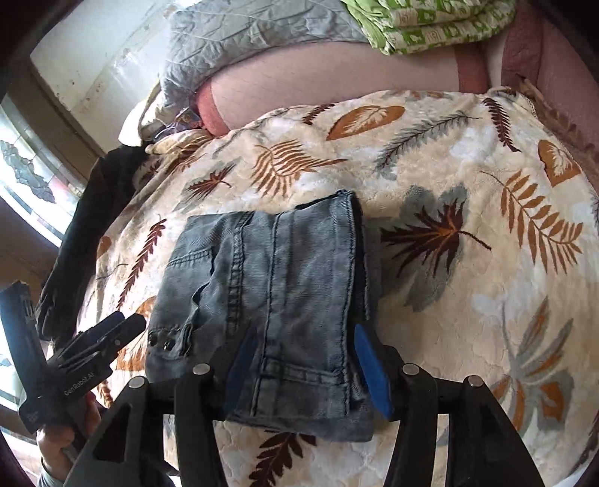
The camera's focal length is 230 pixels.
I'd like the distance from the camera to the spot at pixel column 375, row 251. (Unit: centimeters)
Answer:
19.6 centimeters
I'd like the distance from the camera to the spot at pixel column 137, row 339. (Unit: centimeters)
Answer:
26.6 centimeters
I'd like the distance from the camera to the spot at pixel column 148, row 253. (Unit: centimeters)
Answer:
36.5 centimeters
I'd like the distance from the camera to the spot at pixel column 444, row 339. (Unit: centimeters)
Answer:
15.5 centimeters
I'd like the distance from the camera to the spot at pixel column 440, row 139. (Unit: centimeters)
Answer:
25.8 centimeters
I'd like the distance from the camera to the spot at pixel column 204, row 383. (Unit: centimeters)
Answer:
6.7 centimeters
